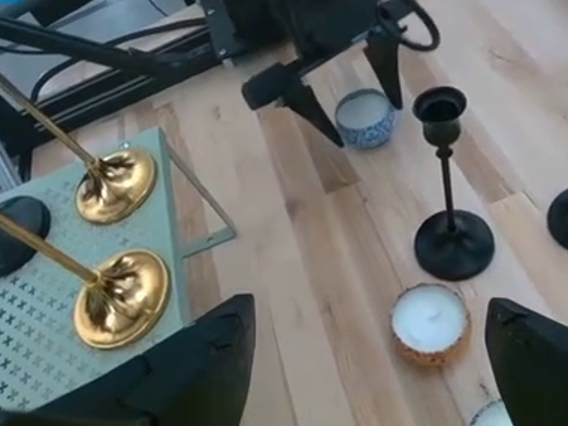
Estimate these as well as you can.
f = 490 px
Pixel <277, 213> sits 50.7 cm from the camera.
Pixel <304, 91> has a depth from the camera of 44.6 cm.
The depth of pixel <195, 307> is 47.7 cm.
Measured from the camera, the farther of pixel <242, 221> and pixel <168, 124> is pixel <168, 124>.
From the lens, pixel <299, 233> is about 48.2 cm away.
